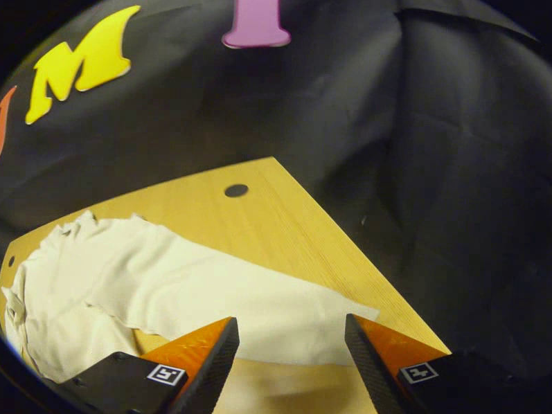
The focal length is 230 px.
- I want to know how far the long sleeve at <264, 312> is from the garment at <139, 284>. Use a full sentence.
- The distance of the long sleeve at <264, 312> from the garment at <139, 284> is about 195 mm.
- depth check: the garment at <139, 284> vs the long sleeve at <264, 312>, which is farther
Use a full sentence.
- Comparing how far the garment at <139, 284> and the long sleeve at <264, 312> are from the camera, the farther is the garment.
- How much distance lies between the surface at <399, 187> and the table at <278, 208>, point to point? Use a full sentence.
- The estimated distance from the table at <278, 208> to the surface at <399, 187> is 427 mm.
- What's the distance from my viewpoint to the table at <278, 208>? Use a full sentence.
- The table at <278, 208> is at a depth of 408 mm.
